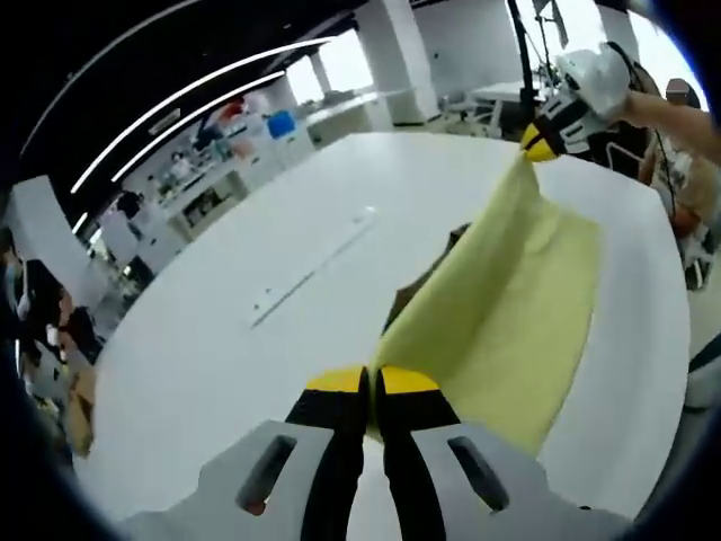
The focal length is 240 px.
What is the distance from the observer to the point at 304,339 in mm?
274

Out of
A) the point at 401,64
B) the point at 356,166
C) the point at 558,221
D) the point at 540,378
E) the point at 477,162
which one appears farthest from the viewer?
the point at 401,64

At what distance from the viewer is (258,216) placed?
23.42 inches

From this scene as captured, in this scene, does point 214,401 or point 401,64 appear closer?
point 214,401

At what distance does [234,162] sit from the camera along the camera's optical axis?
1.885m

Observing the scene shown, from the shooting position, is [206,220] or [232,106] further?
[232,106]

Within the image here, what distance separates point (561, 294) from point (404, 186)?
0.361 meters

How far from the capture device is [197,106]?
3.686 metres

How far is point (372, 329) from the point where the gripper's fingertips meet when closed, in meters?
0.136

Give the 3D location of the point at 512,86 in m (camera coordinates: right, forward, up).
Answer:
(1.470, 1.618, 1.862)

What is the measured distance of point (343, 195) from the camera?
0.518 meters

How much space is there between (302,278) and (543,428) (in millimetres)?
357

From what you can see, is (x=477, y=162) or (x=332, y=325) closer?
(x=332, y=325)

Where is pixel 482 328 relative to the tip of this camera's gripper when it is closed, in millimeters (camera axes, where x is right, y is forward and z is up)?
(105, 73, -7)

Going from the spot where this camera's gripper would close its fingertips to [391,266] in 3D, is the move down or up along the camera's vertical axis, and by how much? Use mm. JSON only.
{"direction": "up", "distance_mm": 49}

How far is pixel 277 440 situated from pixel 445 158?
60.2 centimetres

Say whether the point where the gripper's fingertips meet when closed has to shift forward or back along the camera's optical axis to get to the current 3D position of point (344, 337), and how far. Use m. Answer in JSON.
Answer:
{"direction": "forward", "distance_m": 0.137}

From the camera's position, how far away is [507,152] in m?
0.477

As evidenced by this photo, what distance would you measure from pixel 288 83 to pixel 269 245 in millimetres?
6878

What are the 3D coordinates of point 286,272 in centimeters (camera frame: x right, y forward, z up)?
(-13.9, 37.9, -1.1)

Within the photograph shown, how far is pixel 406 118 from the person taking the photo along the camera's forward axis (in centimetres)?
338.9

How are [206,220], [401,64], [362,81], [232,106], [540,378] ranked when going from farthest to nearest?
1. [232,106]
2. [362,81]
3. [206,220]
4. [401,64]
5. [540,378]

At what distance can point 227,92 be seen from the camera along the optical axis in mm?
4032

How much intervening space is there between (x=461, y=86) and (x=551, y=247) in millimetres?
4613

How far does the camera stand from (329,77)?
4228 millimetres

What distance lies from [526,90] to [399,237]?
68.3cm

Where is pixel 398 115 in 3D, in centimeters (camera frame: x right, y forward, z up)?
(46.1, 339.9, 249.2)
